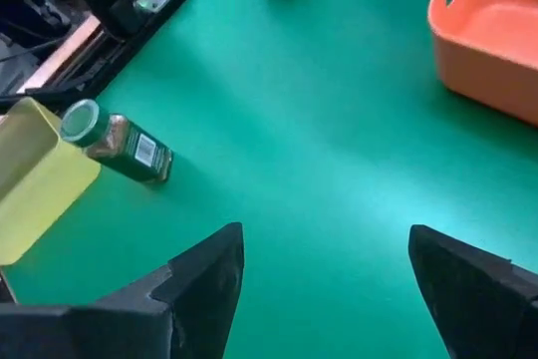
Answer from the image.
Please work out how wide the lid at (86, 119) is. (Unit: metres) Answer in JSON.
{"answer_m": 0.041}

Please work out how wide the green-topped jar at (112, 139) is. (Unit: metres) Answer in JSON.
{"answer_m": 0.049}

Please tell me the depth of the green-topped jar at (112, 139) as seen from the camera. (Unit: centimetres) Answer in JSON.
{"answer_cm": 30.3}

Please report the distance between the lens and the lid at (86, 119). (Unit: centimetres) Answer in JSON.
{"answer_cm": 28.9}

